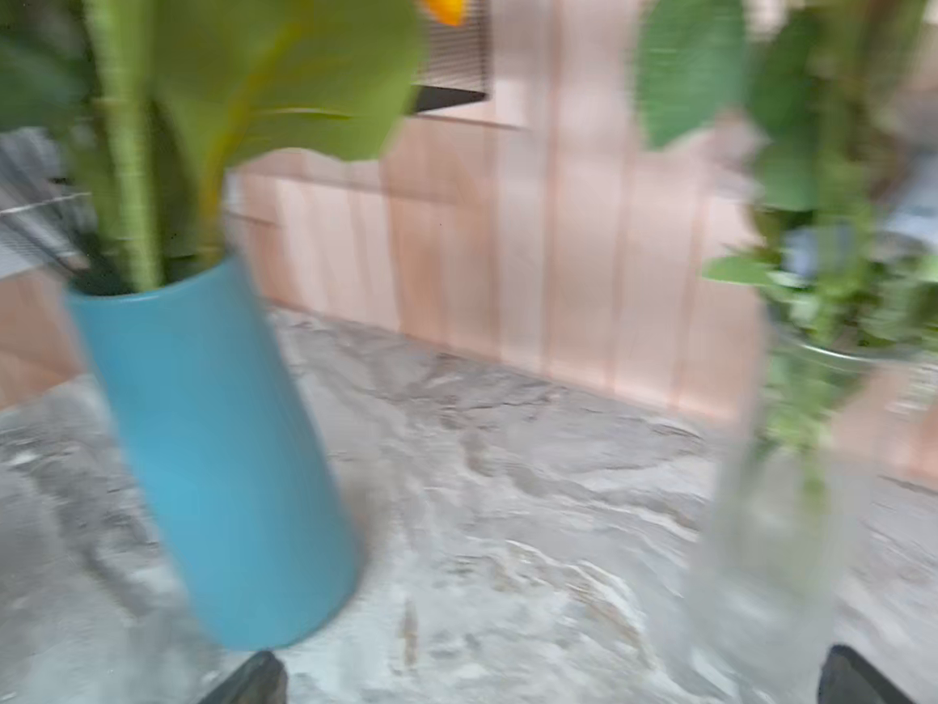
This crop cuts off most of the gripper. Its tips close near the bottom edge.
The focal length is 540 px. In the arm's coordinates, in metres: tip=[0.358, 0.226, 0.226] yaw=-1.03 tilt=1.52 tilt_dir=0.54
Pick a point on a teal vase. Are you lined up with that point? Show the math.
Teal vase: pixel (219, 465)
Where the gripper would land if lowered vertically: below the picture
Offset right in the picture ≈ -0.161 m
Offset up in the picture ≈ 0.159 m
Picture right, in the arm's axes = (cos(yaw), sin(yaw)) = (cos(-1.03), sin(-1.03)) = (0.515, -0.857)
Picture up, in the arm's axes = (-sin(yaw), cos(yaw)) = (0.857, 0.515)
Move = offset right × picture right + offset up × picture up = -0.161 × (0.515, -0.857) + 0.159 × (0.857, 0.515) = (0.053, 0.220) m
Target = tip + move = (0.358, 0.226) + (0.053, 0.220) = (0.411, 0.446) m
Length of the move = √(0.053² + 0.220²) = 0.226 m
Lined up (within 0.02 m)? 0.226 ≥ 0.02, so no
